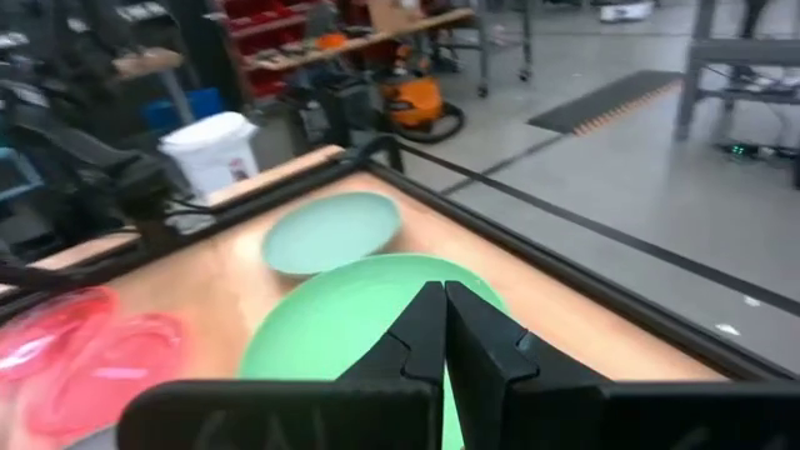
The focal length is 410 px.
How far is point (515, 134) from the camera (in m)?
2.788
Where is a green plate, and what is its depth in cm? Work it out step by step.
Position in the image: (331, 318)
Edge pixels: (242, 360), (467, 270)
Apparent size = √((467 − 242)² + (360 − 270)²) = 242 px
Physical size ≈ 23.3 cm
Depth = focal length × physical size / apparent size = 410 × 23.3 / 242 = 39.5 cm
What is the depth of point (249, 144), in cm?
229.0
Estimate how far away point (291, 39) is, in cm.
360.9
